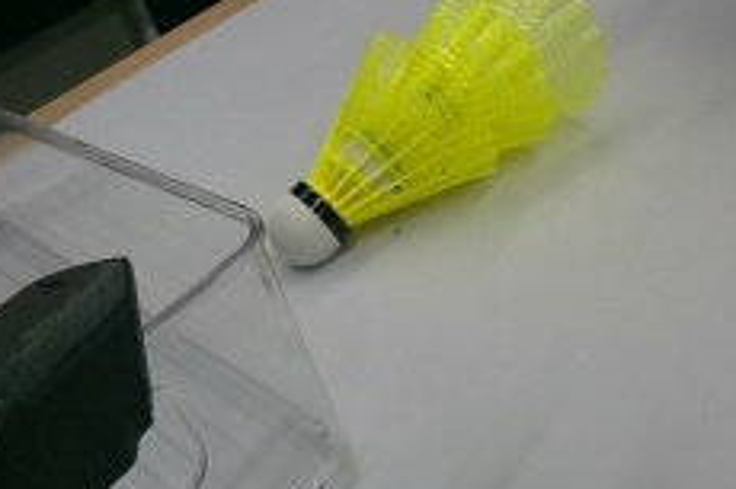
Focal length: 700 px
How wide is the shuttlecock @ (456, 97) from the gripper's point of view (metres)? Round it. Digits only. Answer: 0.06
Could you tell me how long the shuttlecock @ (456, 97) is in the real world (metres)? Round it. Digits only. Answer: 0.13
Along the viewing direction, how far away is the shuttlecock @ (456, 97) (metres)? Round it. Digits only. Answer: 0.25
